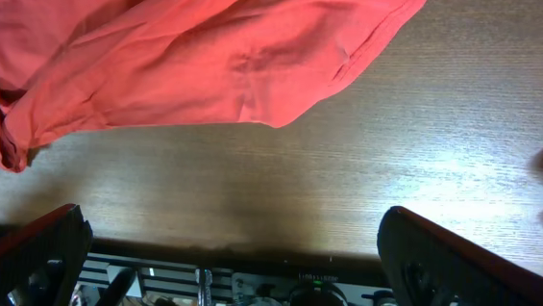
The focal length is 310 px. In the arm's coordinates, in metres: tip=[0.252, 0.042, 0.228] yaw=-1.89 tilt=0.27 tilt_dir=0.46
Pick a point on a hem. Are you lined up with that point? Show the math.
Hem: pixel (366, 53)
Going straight down, the gripper lands at: (276, 119)
Gap right in the picture ~ 0.076 m
Gap up in the picture ~ 0.060 m
Picture right, in the arm's axes = (cos(yaw), sin(yaw)) = (cos(-1.89), sin(-1.89)) = (-0.314, -0.949)
Picture up, in the arm's axes = (-sin(yaw), cos(yaw)) = (0.949, -0.314)
Move = gap right * picture right + gap up * picture up = 0.076 * (-0.314, -0.949) + 0.060 * (0.949, -0.314) = (0.033, -0.091) m
Target = tip + move = (0.252, 0.042) + (0.033, -0.091) = (0.285, -0.049) m
Length of the move = sqrt(0.033**2 + (-0.091)**2) = 0.097 m
Lined up (within 0.02 m)? 0.097 >= 0.02, so no
